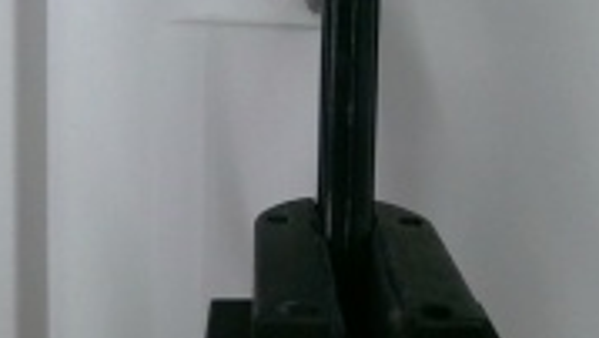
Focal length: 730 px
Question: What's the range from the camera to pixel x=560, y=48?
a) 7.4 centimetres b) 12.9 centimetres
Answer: b) 12.9 centimetres

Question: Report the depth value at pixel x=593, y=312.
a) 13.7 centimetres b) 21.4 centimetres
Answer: a) 13.7 centimetres

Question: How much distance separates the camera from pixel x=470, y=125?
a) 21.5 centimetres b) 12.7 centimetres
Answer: b) 12.7 centimetres

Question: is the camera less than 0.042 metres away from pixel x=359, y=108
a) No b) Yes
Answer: a) No

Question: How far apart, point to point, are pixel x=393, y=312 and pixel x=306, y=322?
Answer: 1.0 centimetres.

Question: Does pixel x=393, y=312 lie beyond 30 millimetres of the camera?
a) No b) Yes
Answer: b) Yes

